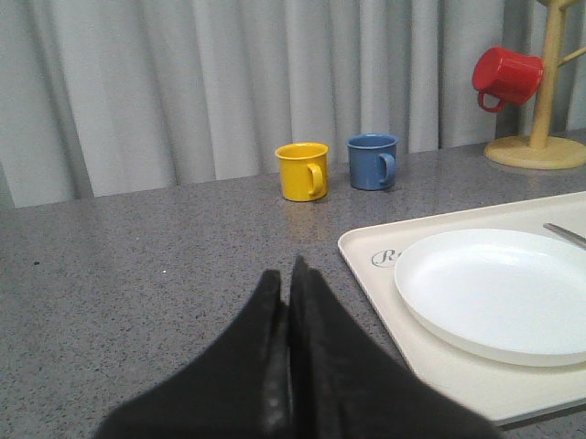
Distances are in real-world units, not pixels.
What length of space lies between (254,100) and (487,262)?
452 millimetres

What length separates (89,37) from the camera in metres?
0.651

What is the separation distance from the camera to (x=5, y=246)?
0.593m

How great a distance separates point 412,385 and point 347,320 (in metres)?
0.025

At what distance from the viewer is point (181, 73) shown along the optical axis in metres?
0.708

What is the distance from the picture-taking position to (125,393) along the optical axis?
33.2 centimetres

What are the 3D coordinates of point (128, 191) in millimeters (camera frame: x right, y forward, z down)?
(-275, 751, -13)

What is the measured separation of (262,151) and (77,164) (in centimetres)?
30.2

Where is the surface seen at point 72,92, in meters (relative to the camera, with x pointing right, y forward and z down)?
(-0.329, 0.674, -0.158)

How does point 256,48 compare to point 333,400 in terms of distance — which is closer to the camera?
point 333,400

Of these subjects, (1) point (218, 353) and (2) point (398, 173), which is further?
(2) point (398, 173)

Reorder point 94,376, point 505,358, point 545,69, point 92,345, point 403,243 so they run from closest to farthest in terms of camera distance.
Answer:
point 505,358 < point 94,376 < point 92,345 < point 403,243 < point 545,69

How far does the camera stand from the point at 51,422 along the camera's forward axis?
0.312 meters

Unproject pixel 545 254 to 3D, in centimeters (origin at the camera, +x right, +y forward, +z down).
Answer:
(24.1, 43.5, 5.3)

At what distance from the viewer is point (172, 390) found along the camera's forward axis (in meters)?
0.064

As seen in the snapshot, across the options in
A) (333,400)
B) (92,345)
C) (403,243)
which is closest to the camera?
(333,400)

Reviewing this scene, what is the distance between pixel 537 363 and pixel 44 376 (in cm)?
36.8

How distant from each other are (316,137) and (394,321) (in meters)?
0.451

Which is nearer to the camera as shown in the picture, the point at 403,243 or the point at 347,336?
the point at 347,336

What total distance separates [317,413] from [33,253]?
1.954 ft

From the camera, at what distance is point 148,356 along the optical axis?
1.202ft

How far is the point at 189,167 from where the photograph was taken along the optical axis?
2.527 feet

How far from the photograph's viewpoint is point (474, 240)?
0.466 metres
